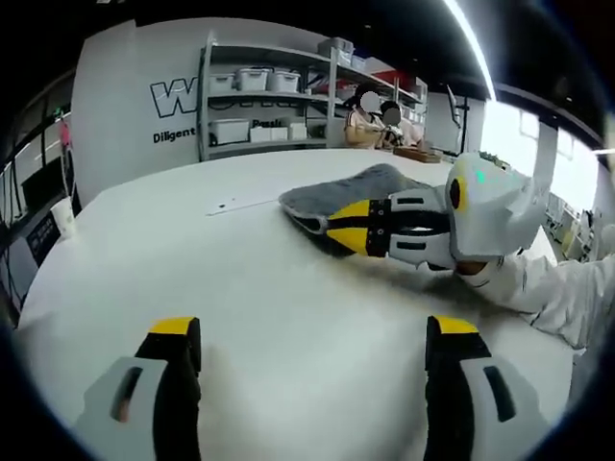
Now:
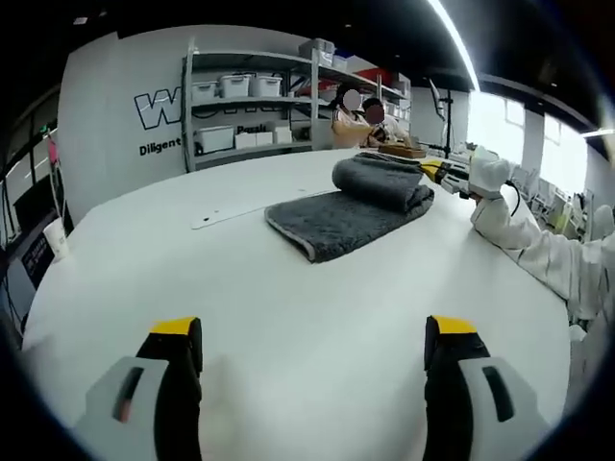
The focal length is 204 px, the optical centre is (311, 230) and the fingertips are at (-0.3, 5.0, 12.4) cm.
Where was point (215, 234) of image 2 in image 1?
[230, 222]
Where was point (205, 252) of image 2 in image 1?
[218, 239]
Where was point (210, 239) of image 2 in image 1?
[225, 227]
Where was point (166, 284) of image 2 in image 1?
[174, 271]
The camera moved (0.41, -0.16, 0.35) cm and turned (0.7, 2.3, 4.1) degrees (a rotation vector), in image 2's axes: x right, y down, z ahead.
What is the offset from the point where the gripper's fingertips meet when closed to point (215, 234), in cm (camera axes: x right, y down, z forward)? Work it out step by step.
Same point in image 1: (230, 222)
Lens distortion: small
With the camera's turn undone = (230, 222) rotated by (-0.7, -2.3, -4.1) degrees = (220, 231)
Parallax in x = 220 - 215 = 5 px, too small to triangulate
Depth by eye ≈ 29.1 cm
Right of the camera ≈ -14.9 cm
Down from the camera ≈ 0.7 cm
From the fingertips = (right, down, depth) - fingertips = (-14.9, 0.7, 29.1) - (-0.3, 5.0, 12.4) = (-14.6, -4.3, 16.7) cm
Between the fingers? no
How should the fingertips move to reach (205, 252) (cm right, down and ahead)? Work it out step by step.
Same point in image 1: (218, 239)
Lens distortion: small
With the camera's turn undone = (218, 239) rotated by (-0.7, -2.3, -4.1) degrees = (209, 249)
Parallax in x = 209 - 205 = 4 px, too small to triangulate
Depth by eye ≈ 24.9 cm
Right of the camera ≈ -14.5 cm
Down from the camera ≈ 3.0 cm
From the fingertips = (right, down, depth) - fingertips = (-14.5, 3.0, 24.9) - (-0.3, 5.0, 12.4) = (-14.2, -2.0, 12.5) cm
Between the fingers? no
